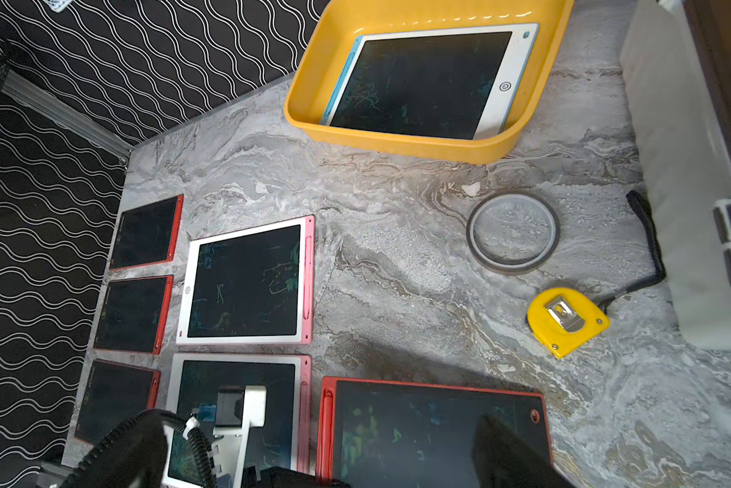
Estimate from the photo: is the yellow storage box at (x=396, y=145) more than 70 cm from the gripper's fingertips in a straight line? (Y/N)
N
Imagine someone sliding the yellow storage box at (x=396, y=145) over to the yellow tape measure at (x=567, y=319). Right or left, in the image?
right
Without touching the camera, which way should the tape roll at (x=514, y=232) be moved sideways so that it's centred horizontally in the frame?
left
